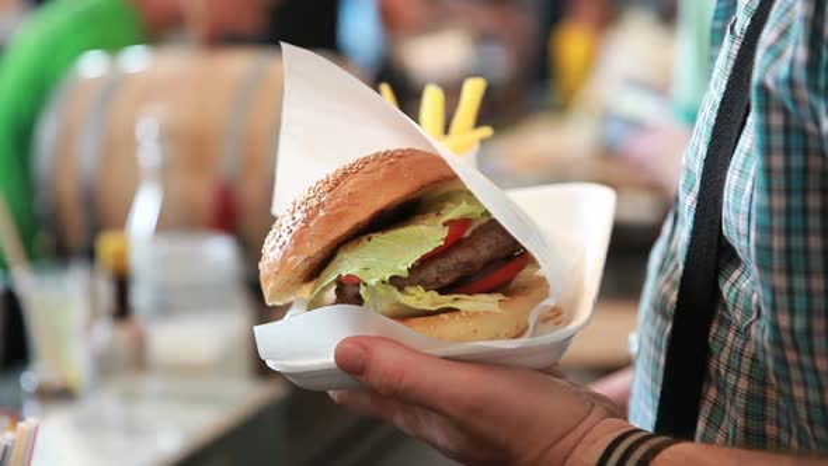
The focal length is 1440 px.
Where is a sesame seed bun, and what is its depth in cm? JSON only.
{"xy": [354, 216], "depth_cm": 63.1}
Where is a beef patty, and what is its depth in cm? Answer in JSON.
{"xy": [449, 263], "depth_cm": 64.2}
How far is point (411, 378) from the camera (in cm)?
58.5
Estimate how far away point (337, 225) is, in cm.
63.0
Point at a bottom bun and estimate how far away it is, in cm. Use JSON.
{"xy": [486, 320], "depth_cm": 62.2}
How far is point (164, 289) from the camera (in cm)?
103.6
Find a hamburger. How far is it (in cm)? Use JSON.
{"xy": [403, 250], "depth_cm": 62.2}
